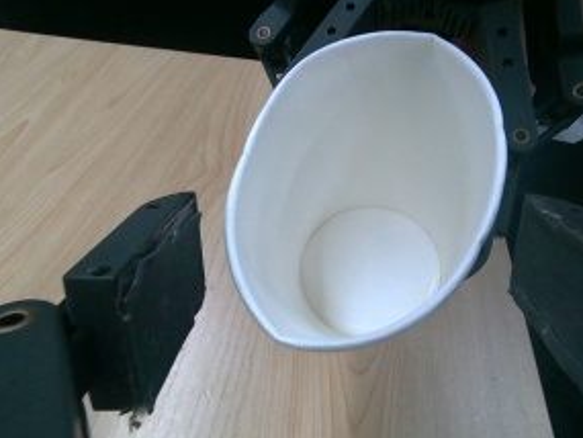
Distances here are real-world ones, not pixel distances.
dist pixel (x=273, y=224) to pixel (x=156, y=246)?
Best guess: 4.4 cm.
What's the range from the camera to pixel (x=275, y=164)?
About 12.4 cm from the camera.
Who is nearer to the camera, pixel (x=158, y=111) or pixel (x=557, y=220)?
That's pixel (x=557, y=220).
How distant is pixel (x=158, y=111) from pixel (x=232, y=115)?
I get 6.4 cm.
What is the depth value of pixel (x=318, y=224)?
Depth: 13.8 cm.
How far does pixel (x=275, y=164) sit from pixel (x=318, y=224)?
About 2.5 cm, straight-line.
